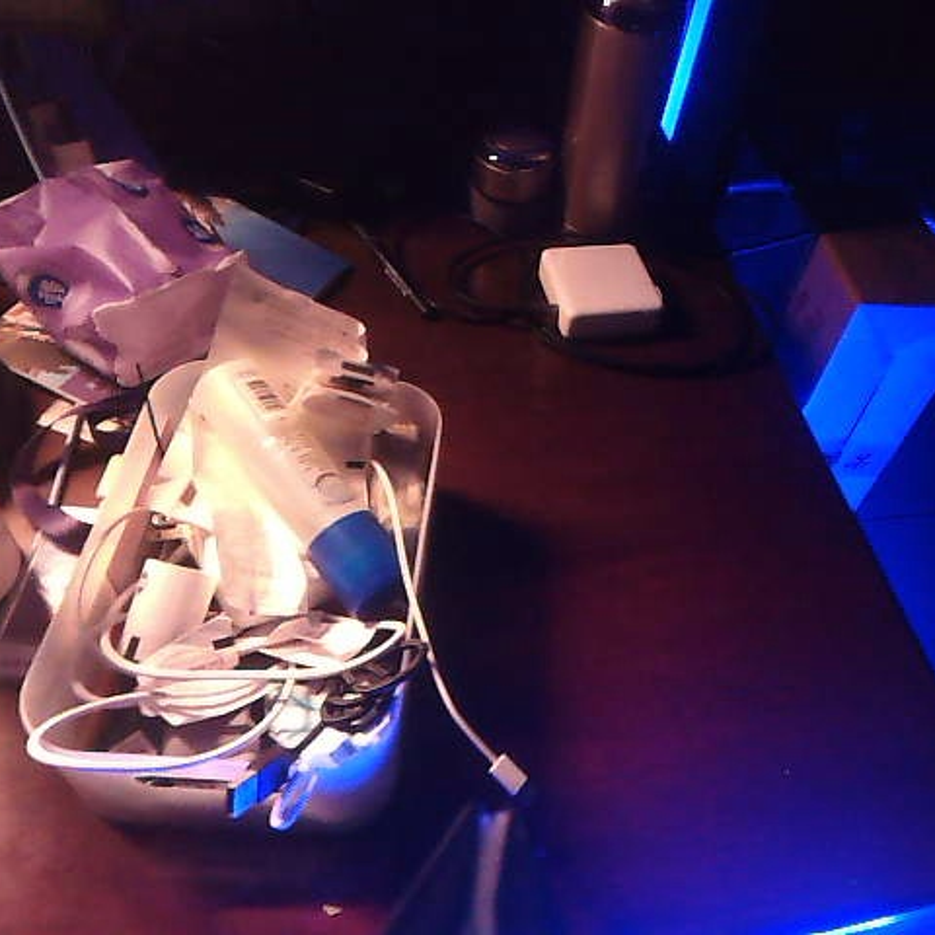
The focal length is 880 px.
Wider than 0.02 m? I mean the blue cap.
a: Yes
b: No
a
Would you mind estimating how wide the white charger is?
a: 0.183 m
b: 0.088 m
b
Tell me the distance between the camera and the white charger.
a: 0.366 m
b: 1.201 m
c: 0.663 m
c
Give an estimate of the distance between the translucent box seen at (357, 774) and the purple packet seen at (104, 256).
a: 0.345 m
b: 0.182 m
a
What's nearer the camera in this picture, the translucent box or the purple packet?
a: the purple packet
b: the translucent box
b
